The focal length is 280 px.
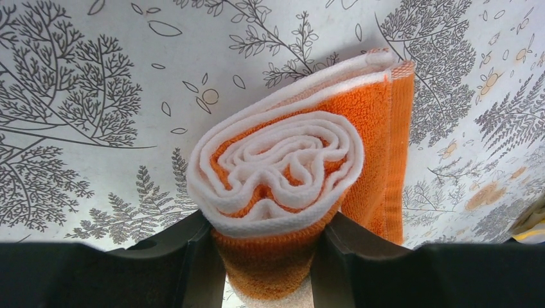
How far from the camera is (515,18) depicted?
0.555ft

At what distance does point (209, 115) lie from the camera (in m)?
0.13

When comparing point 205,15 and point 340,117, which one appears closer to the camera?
point 205,15

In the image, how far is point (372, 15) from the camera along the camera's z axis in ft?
0.42

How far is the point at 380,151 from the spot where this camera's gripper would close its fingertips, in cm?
6.7

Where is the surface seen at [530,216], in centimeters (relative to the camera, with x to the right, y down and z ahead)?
(46.1, 10.8, 49.2)

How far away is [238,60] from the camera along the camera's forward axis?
4.60 inches

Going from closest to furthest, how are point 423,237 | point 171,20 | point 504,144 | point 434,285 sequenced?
point 434,285 < point 171,20 < point 504,144 < point 423,237

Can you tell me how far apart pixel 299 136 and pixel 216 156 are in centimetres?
3.6

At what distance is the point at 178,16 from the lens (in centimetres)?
9.9

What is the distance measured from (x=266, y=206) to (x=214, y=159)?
32 mm

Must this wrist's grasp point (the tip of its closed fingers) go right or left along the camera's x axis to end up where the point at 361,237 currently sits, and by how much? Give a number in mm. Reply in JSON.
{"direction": "right", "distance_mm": 28}

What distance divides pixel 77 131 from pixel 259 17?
8.5cm

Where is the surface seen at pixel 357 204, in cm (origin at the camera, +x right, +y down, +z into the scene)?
(5.1, 2.9, 16.8)

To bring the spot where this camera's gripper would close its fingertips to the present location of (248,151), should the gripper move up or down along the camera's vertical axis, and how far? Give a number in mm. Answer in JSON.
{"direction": "up", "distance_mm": 22}

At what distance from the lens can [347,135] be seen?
0.391 ft

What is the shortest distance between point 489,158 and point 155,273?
1.094 ft

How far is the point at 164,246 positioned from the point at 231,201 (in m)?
0.03

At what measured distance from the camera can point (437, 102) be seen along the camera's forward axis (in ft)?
0.62

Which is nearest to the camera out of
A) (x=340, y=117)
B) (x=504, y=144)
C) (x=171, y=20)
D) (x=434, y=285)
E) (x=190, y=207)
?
(x=434, y=285)

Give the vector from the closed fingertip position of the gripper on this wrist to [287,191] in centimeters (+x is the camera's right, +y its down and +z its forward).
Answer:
(0.8, -0.7, -4.7)

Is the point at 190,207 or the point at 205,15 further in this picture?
the point at 190,207

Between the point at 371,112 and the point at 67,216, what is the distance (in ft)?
0.51

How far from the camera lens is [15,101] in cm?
9.4

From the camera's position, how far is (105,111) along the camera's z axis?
0.11 metres

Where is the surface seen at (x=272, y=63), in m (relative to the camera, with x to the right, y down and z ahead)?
(-0.001, -0.042, 0.124)

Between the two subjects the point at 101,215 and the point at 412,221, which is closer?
the point at 101,215
